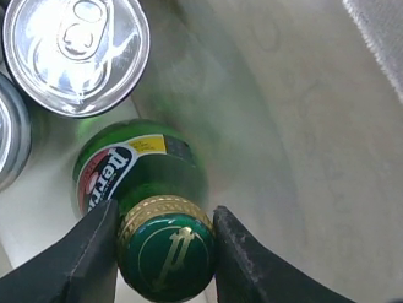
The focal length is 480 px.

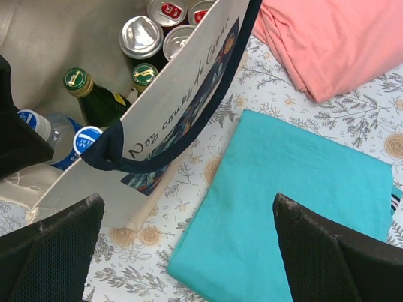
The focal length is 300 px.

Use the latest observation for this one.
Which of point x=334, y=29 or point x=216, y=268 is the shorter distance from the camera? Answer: point x=216, y=268
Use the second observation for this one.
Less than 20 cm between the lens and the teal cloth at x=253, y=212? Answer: no
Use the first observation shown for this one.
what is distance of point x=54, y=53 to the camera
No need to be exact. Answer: 17 cm
